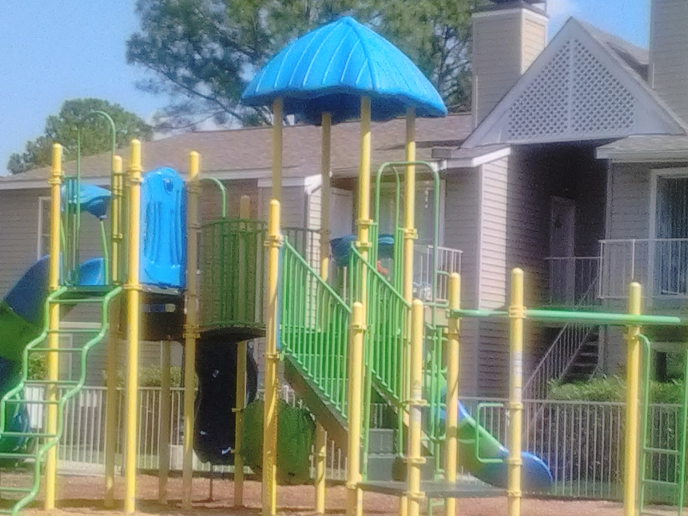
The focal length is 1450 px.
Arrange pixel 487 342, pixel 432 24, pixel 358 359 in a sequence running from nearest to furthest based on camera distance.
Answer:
1. pixel 358 359
2. pixel 487 342
3. pixel 432 24

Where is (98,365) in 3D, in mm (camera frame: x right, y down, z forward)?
(-5262, 2305, 30940)

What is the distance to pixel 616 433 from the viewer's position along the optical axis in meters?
21.0

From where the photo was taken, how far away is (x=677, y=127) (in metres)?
25.4

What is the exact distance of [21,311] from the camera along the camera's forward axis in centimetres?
1598

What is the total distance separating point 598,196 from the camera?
28758 millimetres

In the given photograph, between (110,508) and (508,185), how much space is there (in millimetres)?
14180

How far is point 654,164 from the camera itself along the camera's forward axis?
25313mm

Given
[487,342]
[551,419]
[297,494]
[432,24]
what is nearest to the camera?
[297,494]

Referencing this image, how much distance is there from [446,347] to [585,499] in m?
6.05

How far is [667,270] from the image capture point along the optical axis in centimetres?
2525

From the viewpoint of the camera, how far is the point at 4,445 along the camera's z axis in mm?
16646

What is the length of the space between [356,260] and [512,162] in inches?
559

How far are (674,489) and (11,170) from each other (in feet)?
171

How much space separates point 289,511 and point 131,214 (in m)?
3.74

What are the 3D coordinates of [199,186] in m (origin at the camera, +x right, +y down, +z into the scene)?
(-1.48, -0.72, 14.77)

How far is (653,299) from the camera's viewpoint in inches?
983

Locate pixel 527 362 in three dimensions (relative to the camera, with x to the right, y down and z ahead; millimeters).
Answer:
(3443, 1969, 27206)

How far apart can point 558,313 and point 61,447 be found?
13004 mm

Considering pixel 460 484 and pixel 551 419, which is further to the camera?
pixel 551 419

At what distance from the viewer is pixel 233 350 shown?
17146 mm

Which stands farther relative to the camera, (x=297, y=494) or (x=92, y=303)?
(x=297, y=494)

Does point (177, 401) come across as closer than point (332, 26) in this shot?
No
